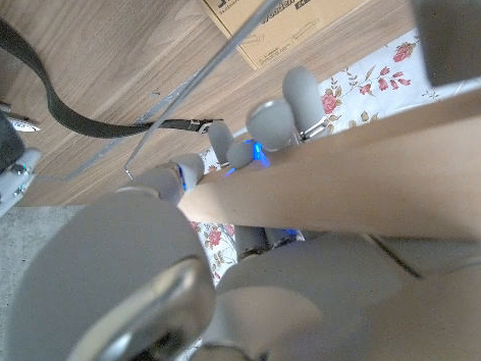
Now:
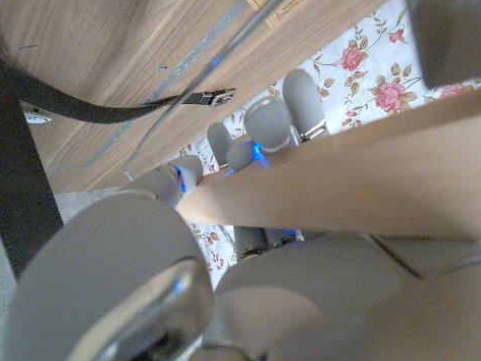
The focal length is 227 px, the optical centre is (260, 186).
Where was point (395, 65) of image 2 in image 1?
[364, 113]
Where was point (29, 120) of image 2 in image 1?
[17, 127]
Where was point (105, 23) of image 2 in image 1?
[107, 50]
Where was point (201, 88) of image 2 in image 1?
[190, 115]
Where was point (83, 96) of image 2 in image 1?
[77, 109]
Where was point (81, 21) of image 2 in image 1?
[85, 46]
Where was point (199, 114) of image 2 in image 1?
[186, 139]
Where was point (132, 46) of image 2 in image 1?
[130, 72]
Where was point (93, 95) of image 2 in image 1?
[86, 110]
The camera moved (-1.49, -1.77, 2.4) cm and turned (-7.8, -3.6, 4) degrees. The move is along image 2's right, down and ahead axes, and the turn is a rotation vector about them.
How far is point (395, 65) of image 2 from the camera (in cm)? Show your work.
In image 1: (364, 113)
Lens distortion: small, but non-square pixels can throw off triangulation
Depth ≈ 47.7 cm
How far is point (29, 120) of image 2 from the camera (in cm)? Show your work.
In image 1: (17, 127)
Lens distortion: small, but non-square pixels can throw off triangulation
Depth ≈ 36.1 cm
